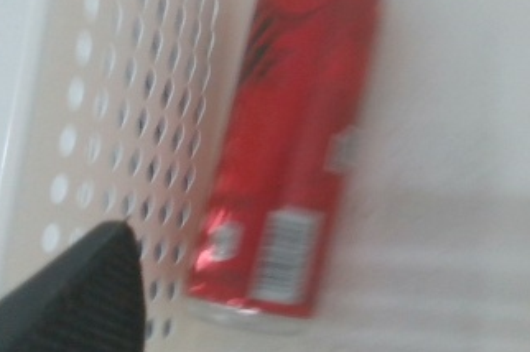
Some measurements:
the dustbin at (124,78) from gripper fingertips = 6.4 inches
